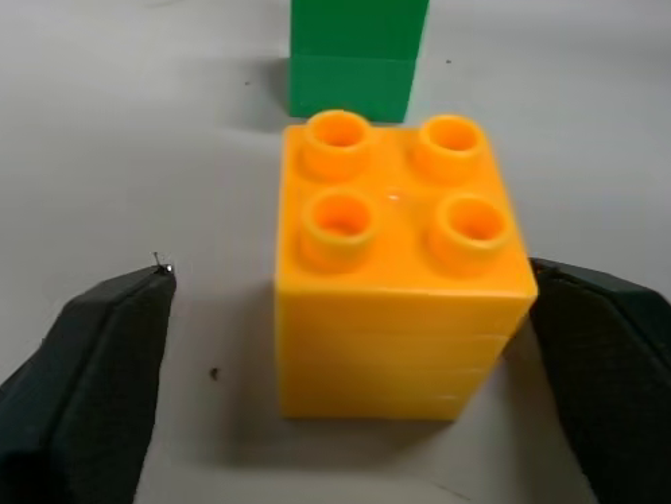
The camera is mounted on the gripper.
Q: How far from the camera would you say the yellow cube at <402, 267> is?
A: The distance between the camera and the yellow cube at <402, 267> comes out to 6.8 centimetres.
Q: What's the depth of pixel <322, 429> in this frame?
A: From the viewpoint of this photo, pixel <322, 429> is 8.8 centimetres away.
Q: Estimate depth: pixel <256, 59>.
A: The camera sees pixel <256, 59> at a depth of 16.0 centimetres.
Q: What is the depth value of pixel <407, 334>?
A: Seen from the camera, pixel <407, 334> lies at a depth of 7.2 centimetres.
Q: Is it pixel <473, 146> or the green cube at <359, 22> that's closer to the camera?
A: Between pixel <473, 146> and the green cube at <359, 22>, the lens is nearest to pixel <473, 146>.
